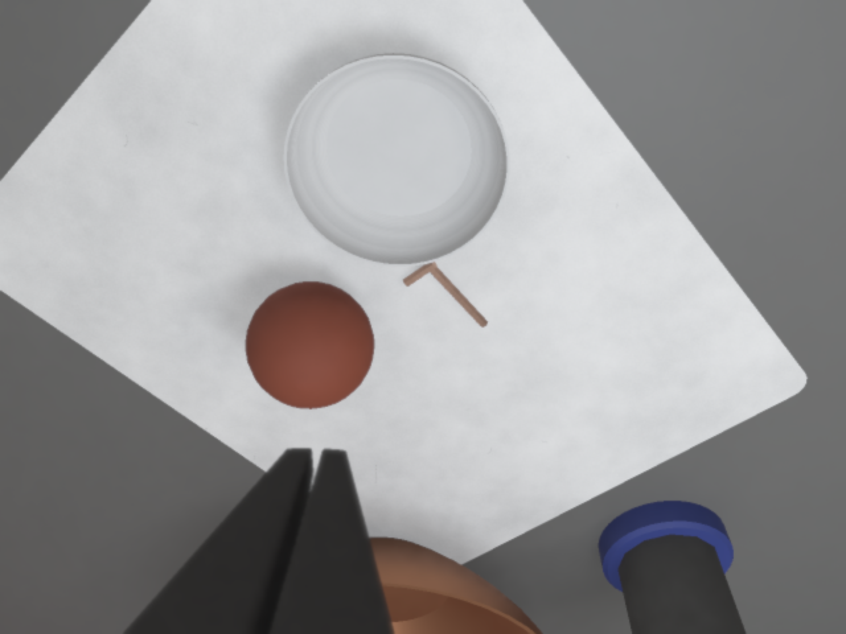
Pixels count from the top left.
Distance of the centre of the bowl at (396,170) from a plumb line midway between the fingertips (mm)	35
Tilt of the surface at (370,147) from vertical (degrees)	90
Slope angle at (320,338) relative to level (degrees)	48
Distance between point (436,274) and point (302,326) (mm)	81
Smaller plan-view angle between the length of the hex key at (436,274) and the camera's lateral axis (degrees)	51
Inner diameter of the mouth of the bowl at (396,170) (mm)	99
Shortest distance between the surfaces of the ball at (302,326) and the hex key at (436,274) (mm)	26
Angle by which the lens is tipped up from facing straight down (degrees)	36
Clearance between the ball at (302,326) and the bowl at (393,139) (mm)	23
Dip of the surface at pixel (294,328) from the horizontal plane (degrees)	52
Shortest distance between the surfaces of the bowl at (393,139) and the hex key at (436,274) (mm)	21
